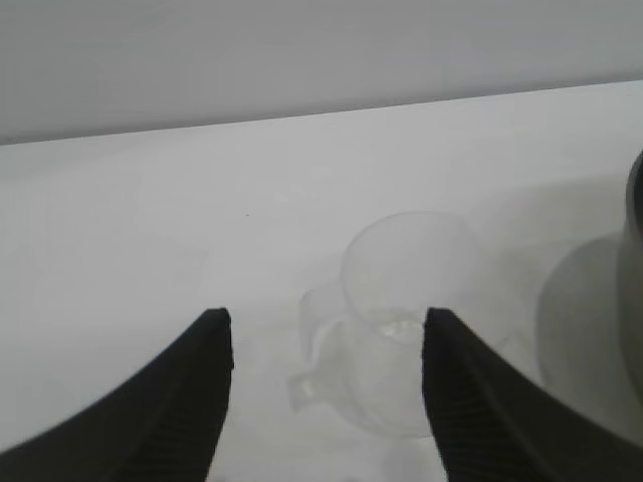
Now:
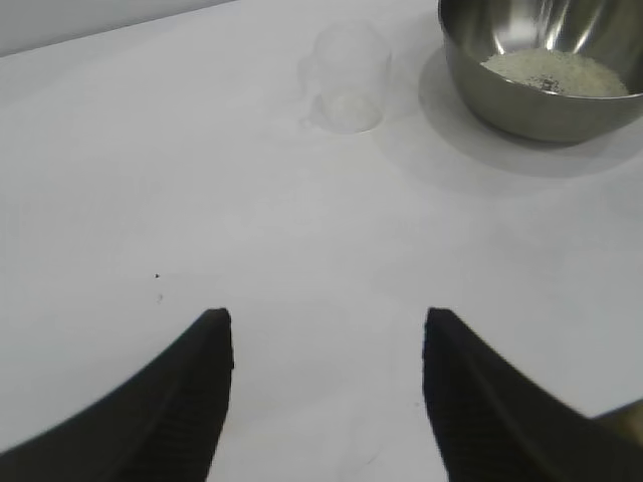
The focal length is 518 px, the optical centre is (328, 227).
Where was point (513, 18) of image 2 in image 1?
out of view
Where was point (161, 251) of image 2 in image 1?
out of view
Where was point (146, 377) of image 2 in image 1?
on the gripper
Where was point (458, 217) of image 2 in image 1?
out of view
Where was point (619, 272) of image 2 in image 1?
out of view
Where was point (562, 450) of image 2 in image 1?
on the gripper
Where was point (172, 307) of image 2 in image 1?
out of view
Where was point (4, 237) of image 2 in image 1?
out of view
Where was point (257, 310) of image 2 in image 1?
out of view
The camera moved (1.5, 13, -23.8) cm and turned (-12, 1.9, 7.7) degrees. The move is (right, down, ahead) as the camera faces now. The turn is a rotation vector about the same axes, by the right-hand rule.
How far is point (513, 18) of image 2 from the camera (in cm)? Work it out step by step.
Match in image 1: out of view, so can't triangulate
Depth by eye ≈ 51.5 cm
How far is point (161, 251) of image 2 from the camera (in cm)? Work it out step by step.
Match in image 1: out of view, so can't triangulate
Depth by eye ≈ 41.4 cm
